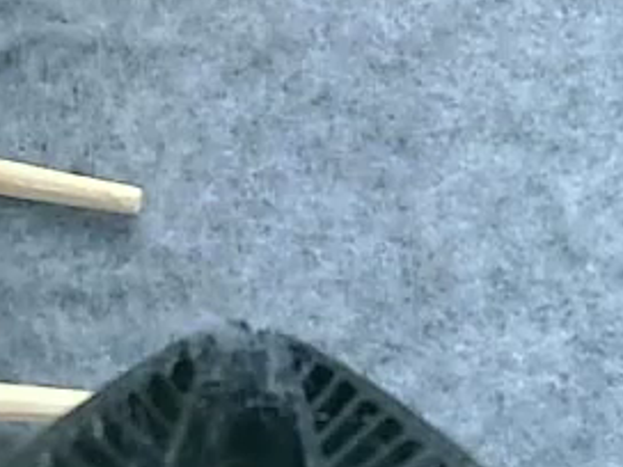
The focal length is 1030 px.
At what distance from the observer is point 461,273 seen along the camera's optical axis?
168 millimetres

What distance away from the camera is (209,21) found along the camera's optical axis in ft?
0.59

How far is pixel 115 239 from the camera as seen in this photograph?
0.17 meters

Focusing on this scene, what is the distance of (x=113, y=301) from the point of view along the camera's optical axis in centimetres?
16.5

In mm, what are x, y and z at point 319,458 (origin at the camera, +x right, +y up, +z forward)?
(1, -22, 102)

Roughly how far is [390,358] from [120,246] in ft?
0.15

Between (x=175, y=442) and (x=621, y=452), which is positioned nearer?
(x=175, y=442)

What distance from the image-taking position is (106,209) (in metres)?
0.17

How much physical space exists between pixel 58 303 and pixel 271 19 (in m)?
0.06

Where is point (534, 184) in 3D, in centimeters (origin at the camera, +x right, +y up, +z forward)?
(3.7, 0.8, 17.2)

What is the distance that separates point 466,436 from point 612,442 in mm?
22

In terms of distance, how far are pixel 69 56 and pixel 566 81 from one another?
8.6cm

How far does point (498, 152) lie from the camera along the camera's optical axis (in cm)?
17.4

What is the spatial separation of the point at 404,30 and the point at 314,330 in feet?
0.18

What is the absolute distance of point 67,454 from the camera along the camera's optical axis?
3.94 inches

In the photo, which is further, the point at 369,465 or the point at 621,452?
the point at 621,452

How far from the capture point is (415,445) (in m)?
0.10

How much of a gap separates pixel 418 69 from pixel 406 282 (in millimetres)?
38

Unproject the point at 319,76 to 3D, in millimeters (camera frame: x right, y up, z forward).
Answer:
(1, 27, 177)

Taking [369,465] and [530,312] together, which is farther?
[530,312]

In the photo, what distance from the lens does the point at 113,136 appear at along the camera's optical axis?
0.17 meters
